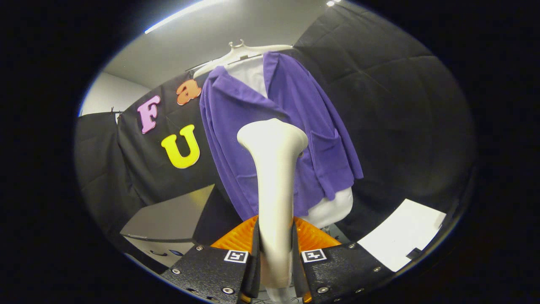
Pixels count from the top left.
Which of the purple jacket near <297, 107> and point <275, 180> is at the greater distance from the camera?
The purple jacket near <297, 107>

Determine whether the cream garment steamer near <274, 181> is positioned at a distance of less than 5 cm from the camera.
No

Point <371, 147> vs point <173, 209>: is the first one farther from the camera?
Yes

